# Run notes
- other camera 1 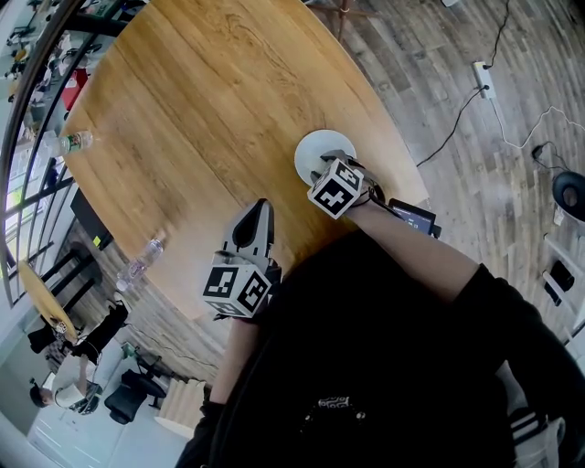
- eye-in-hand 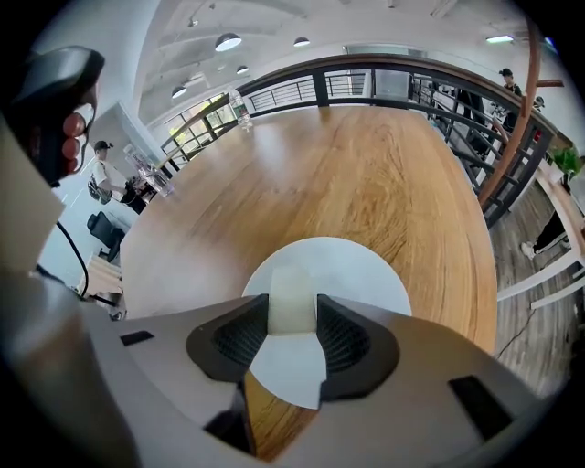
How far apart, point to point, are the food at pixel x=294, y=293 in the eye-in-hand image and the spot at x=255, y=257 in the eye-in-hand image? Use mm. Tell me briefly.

Looks like 84 mm.

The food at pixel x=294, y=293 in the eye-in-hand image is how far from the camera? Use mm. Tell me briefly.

Looks like 95 mm.

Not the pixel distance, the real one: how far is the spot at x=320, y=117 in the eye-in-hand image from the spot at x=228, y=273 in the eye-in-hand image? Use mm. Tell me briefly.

About 538 mm, straight-line.

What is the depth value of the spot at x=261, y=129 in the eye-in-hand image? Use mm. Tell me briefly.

I'd estimate 480 mm.

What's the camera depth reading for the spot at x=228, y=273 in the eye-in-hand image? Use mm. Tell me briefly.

Roughly 160 mm.

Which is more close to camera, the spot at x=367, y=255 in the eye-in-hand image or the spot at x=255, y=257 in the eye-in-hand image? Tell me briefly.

Closer: the spot at x=367, y=255 in the eye-in-hand image

